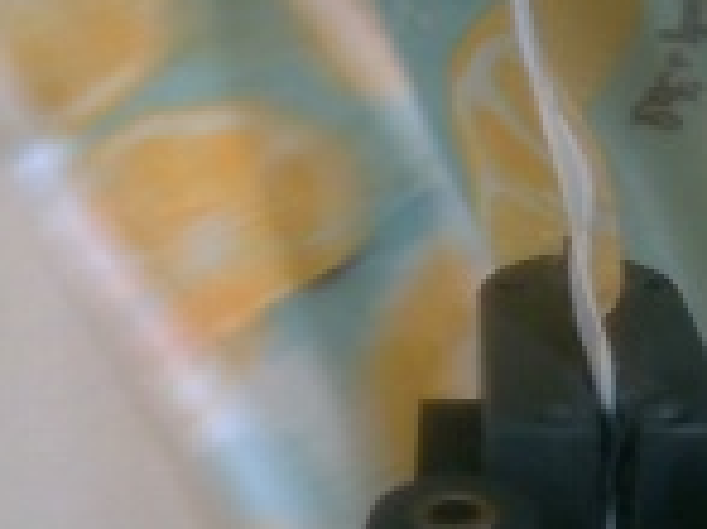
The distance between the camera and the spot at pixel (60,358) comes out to 16.2 cm.
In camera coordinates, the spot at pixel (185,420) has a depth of 15.0 cm.
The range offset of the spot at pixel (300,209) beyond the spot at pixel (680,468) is 8.1 cm.
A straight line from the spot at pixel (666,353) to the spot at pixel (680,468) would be 1.1 cm long.
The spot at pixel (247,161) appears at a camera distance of 16.0 cm.
